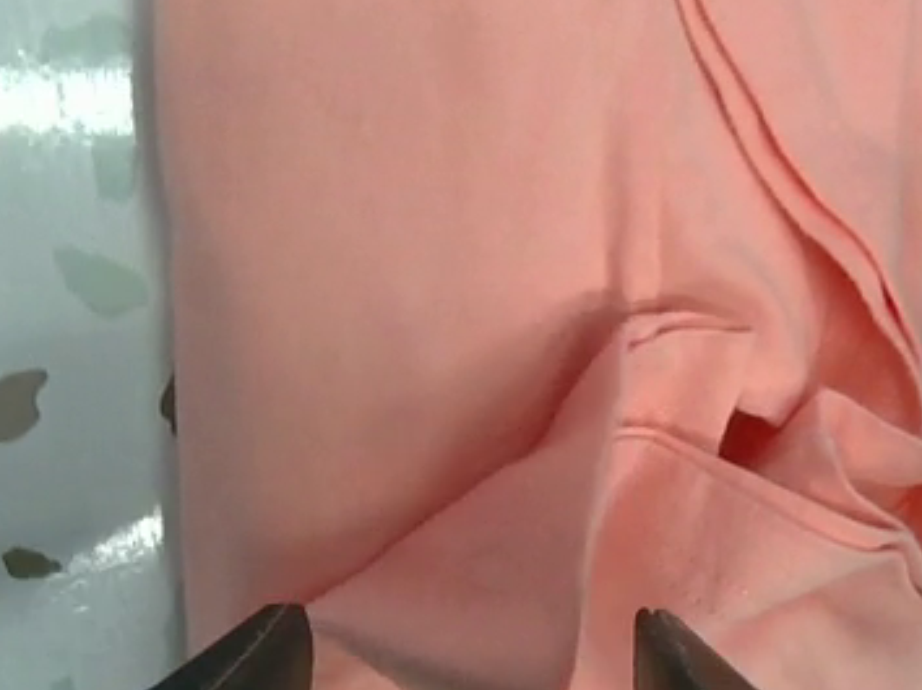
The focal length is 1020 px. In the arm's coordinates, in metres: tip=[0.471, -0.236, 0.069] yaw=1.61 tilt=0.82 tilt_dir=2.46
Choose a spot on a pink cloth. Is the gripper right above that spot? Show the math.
Pink cloth: pixel (579, 134)
Spot straight below the gripper: (376, 565)
Error right in the picture ≈ 0.047 m
Error up in the picture ≈ 0.070 m
Picture right, in the arm's axes = (cos(yaw), sin(yaw)) = (cos(1.61), sin(1.61)) = (-0.039, 0.999)
Picture up, in the arm's axes = (-sin(yaw), cos(yaw)) = (-0.999, -0.039)
Move = error right × picture right + error up × picture up = 0.047 × (-0.039, 0.999) + 0.070 × (-0.999, -0.039) = (-0.072, 0.044) m
New position = tip + move = (0.471, -0.236) + (-0.072, 0.044) = (0.399, -0.192) m
Length of the move = √((-0.072)² + 0.044²) = 0.084 m
Lined up (within 0.02 m)? 0.084 ≥ 0.02, so no
